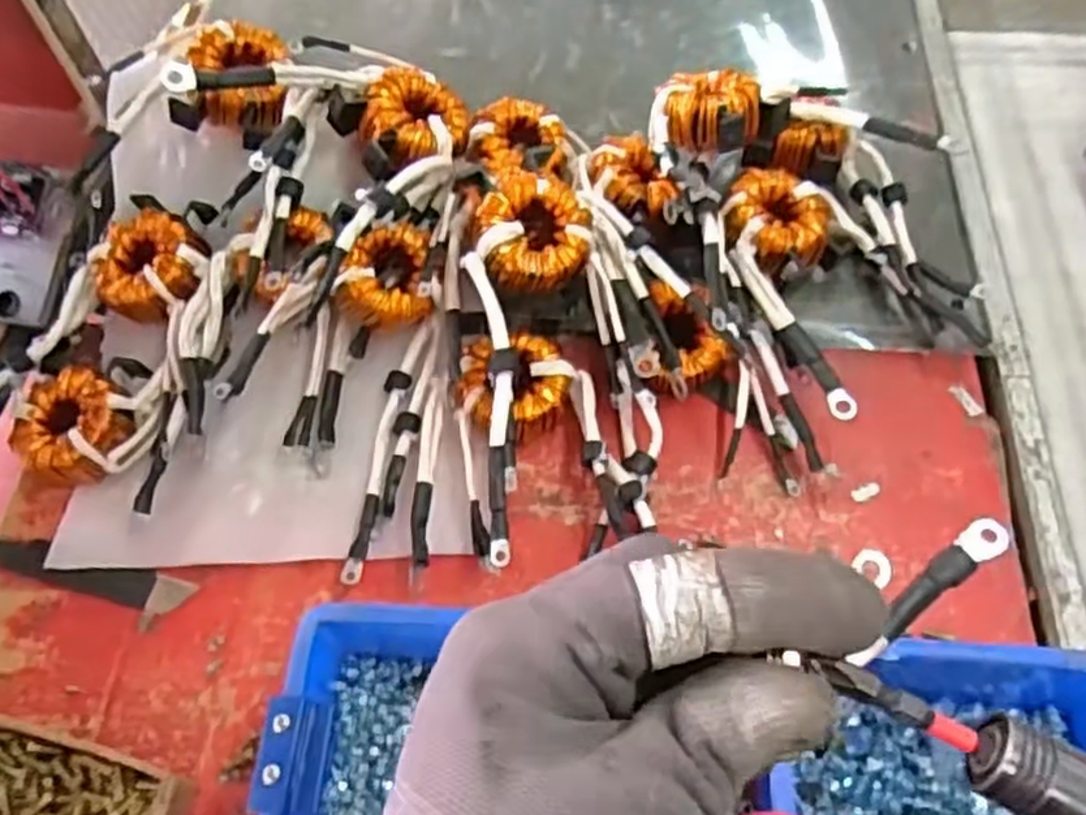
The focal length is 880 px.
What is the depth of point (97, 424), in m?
0.602
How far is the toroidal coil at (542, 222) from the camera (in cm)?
60.4
